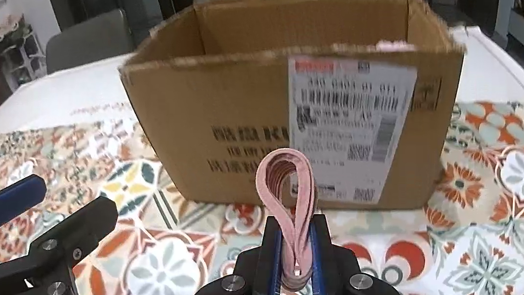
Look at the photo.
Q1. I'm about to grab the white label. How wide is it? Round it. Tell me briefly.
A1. About 0.07 m, judging by the image.

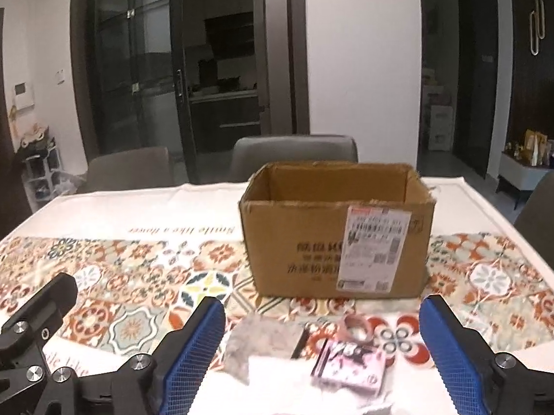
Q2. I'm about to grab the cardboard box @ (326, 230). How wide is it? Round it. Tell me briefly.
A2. About 0.23 m, judging by the image.

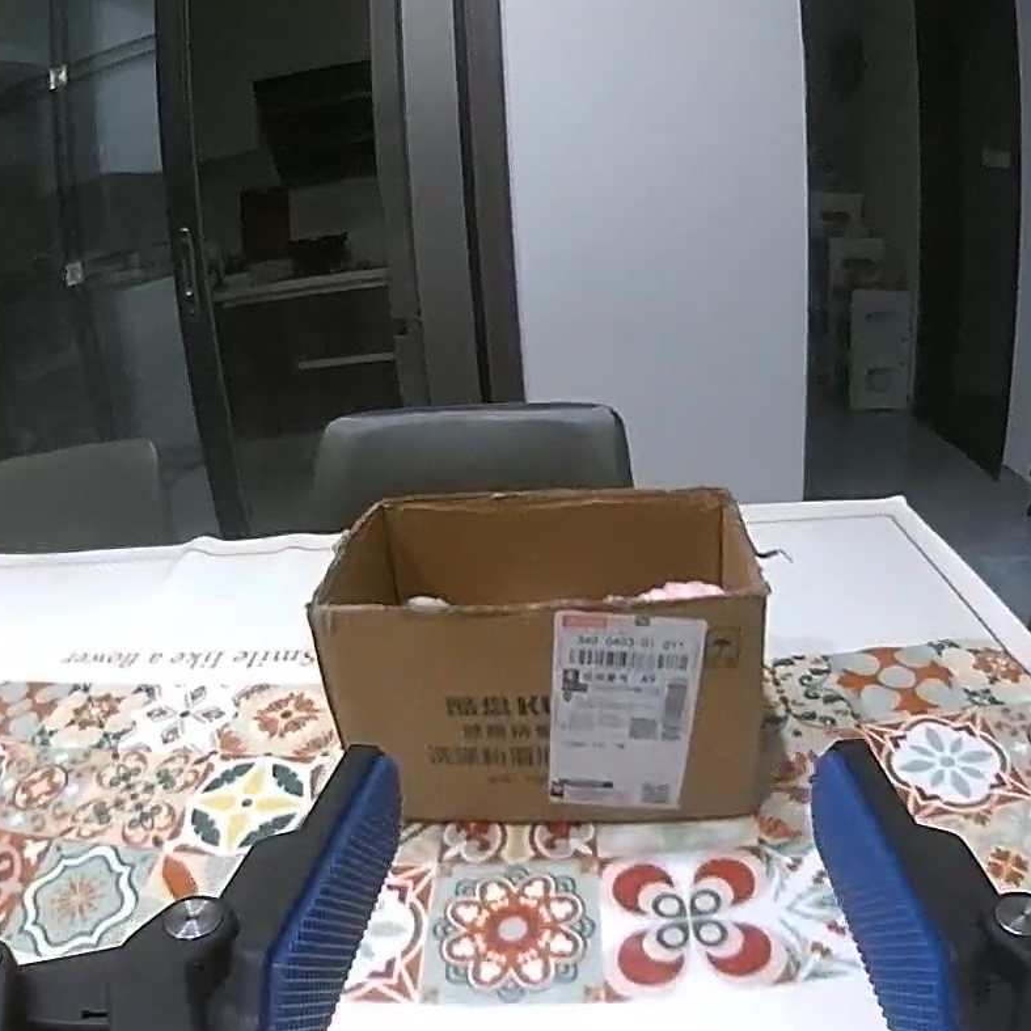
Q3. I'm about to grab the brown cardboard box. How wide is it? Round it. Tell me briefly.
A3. About 0.23 m, judging by the image.

